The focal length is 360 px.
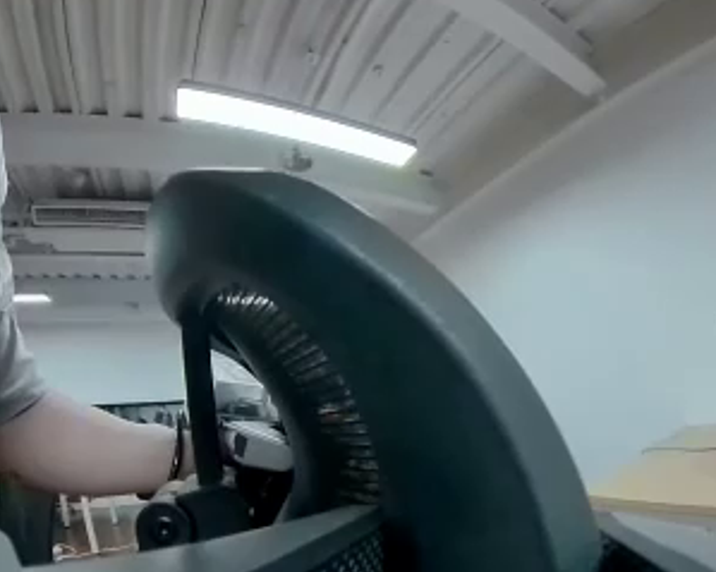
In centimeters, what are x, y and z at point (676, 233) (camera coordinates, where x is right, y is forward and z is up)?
(145.8, 126.9, 31.0)

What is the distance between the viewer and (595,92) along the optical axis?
165.5cm

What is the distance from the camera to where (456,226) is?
9.731 ft

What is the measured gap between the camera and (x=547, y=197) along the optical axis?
6.783 feet

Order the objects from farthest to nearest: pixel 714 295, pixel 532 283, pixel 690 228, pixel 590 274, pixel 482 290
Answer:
pixel 482 290 → pixel 532 283 → pixel 590 274 → pixel 690 228 → pixel 714 295

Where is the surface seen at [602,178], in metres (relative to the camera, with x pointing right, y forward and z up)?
(1.304, 1.690, 0.659)

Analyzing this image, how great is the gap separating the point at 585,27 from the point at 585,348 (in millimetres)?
1858

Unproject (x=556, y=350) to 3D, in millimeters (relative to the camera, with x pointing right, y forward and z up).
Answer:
(1173, 1919, -380)

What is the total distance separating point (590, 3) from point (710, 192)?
1.187 m

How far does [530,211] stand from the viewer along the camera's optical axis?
2.201m

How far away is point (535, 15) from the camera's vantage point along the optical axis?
1435mm

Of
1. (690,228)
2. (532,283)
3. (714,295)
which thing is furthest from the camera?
(532,283)

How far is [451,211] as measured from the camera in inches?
113.77

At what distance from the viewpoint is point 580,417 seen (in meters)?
1.704

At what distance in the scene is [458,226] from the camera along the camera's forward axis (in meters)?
2.944

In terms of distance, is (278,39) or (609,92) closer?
(609,92)

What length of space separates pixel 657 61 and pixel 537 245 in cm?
129.1

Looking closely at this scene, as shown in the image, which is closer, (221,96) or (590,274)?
(221,96)

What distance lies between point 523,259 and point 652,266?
92.1cm

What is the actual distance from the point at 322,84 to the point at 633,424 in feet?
8.644

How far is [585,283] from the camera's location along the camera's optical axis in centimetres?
175.6

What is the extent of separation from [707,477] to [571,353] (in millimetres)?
1321

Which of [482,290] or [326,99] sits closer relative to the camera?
[326,99]
